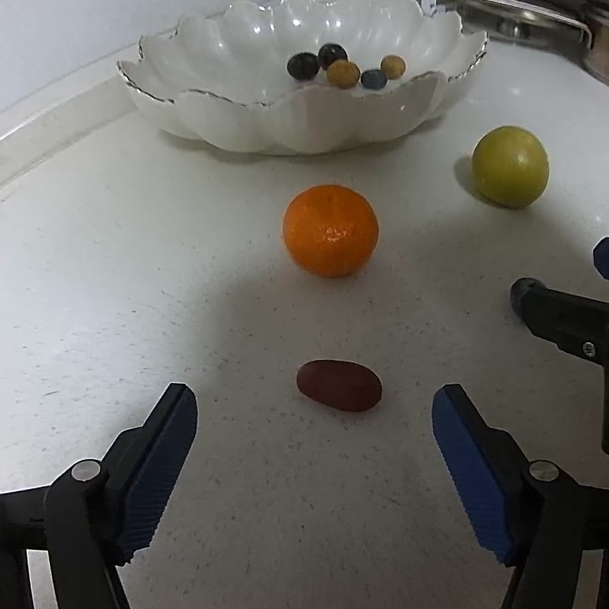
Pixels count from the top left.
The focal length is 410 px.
how wide the dark red grape at pixel <338, 385> is?
Answer:
1.9 cm.
If you stretched a string from the dark red grape at pixel <338, 385> straight to the white scalloped bowl at pixel <212, 124>, how long would it be?
Answer:
15.9 cm.
How much does the dark red grape at pixel <338, 385> measure along its longest side?
Answer:
3.4 cm.
Looking at this photo, what's the depth of the yellow-green fruit at pixel <511, 167>?
Answer:
20.2 cm.
